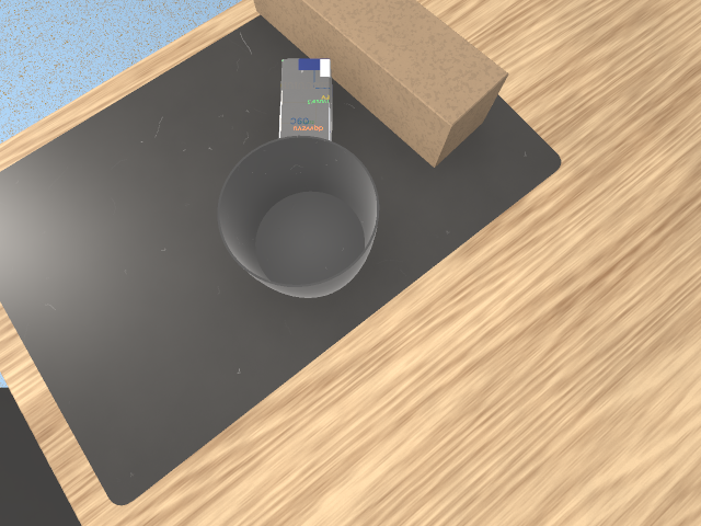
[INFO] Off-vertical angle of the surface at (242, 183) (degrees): 2°
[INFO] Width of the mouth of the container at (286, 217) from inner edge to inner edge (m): 0.091 metres
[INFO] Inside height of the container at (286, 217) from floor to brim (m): 0.066 metres
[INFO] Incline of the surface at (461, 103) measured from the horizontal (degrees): 0°
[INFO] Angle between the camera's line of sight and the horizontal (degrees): 76°
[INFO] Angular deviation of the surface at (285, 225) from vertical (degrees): 90°
